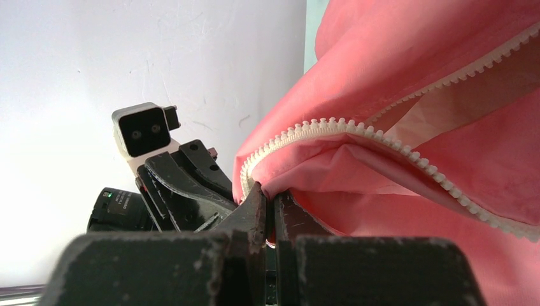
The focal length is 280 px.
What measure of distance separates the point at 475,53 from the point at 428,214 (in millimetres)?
90

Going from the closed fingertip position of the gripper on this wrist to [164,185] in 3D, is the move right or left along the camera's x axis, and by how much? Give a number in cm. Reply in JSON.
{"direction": "left", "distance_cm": 8.5}

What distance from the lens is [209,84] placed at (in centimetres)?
60.3

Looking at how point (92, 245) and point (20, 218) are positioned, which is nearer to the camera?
point (92, 245)

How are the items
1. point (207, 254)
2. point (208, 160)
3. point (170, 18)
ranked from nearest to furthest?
point (207, 254) → point (208, 160) → point (170, 18)

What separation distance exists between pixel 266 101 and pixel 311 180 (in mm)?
530

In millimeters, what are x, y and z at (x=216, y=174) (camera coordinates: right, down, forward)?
(-47, 18, 230)

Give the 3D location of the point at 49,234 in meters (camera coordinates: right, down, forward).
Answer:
(-0.526, 0.193, 0.641)

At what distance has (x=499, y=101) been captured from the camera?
15.6 centimetres

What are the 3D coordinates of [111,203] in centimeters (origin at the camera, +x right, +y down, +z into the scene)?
(-17.1, 5.2, 28.8)

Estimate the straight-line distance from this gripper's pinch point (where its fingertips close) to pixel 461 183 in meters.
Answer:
0.107

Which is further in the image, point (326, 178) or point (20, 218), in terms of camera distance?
point (20, 218)

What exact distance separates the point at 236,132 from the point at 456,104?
51.5cm

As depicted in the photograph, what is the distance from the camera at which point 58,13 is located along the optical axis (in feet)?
1.698

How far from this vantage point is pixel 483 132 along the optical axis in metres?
0.161

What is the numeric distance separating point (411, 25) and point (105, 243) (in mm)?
132

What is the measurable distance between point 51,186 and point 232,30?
53.0cm

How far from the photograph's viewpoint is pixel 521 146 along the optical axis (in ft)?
0.477

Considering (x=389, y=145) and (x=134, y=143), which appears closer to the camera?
(x=389, y=145)

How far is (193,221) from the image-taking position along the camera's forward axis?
0.735ft

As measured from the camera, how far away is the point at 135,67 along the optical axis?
0.568m

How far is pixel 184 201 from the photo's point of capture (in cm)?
22.7

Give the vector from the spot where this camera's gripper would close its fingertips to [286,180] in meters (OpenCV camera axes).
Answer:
(0.007, -0.006, -0.030)

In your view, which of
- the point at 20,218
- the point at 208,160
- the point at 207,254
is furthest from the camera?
the point at 20,218

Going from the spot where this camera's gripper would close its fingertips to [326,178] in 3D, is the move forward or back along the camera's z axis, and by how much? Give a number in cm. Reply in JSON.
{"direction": "back", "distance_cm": 2.4}

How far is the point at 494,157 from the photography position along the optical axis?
6.03 inches

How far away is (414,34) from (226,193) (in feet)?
0.508
